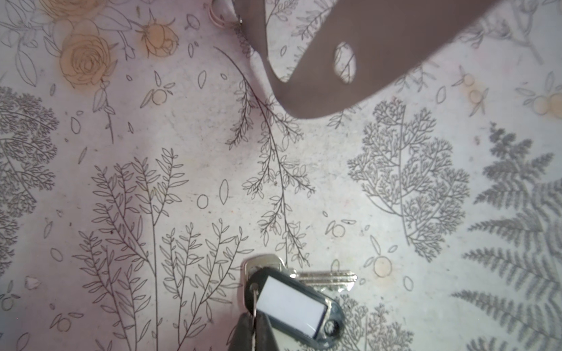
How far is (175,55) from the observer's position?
0.118 meters

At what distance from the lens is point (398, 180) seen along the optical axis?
12.1 cm

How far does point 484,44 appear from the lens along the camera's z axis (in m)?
0.140

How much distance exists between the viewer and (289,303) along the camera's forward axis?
9.8cm

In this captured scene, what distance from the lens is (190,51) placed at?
0.120 meters

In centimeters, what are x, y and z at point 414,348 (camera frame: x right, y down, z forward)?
(6.1, 7.5, 10.7)

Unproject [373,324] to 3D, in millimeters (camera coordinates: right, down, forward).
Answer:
(42, 65, 106)

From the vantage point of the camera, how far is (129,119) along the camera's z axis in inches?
4.30

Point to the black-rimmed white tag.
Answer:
(294, 306)

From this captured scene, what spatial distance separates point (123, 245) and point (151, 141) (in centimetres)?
4.9

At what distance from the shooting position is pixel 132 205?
102 mm

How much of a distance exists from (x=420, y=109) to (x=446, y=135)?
0.059ft

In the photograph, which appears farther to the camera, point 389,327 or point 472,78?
point 472,78

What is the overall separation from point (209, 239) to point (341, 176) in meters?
0.071

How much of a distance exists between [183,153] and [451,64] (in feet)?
0.479

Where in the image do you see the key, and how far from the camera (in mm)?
(321, 277), 107 mm

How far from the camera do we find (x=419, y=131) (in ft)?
0.416
